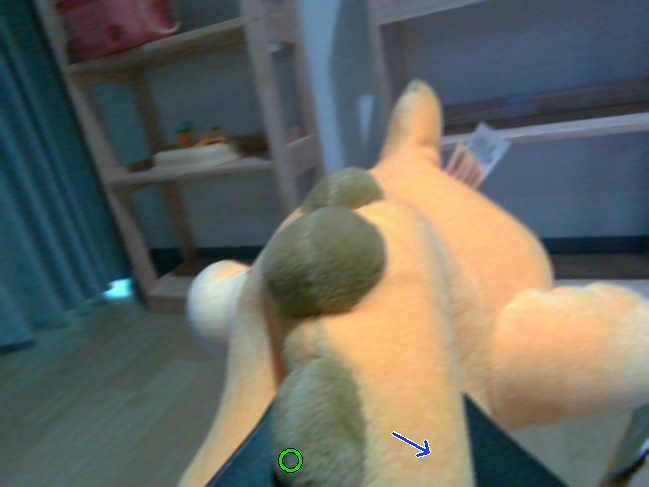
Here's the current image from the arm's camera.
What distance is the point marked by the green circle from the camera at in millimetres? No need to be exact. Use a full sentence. Along the camera's viewing axis, the point marked by the green circle is 64 millimeters out.
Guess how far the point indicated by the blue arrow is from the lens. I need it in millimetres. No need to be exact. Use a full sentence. From the lens, the point indicated by the blue arrow is about 64 millimeters away.
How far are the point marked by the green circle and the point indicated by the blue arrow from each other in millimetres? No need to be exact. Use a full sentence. A string stretched from the point marked by the green circle to the point indicated by the blue arrow would measure 22 millimeters.
